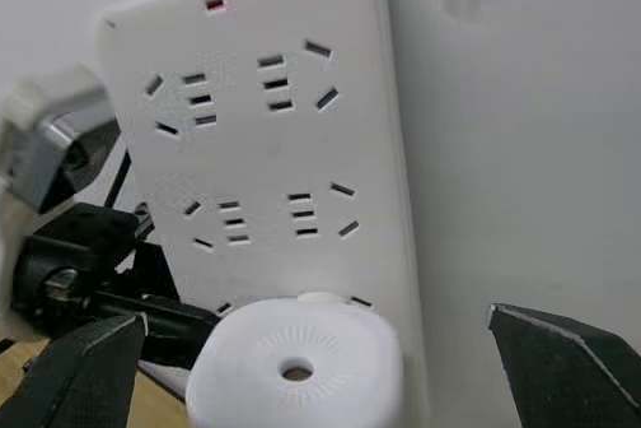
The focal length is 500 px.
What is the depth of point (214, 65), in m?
0.13
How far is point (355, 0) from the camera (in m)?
0.12
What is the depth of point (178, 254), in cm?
17.0
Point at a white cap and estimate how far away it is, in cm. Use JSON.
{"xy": [295, 382], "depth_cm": 12.1}
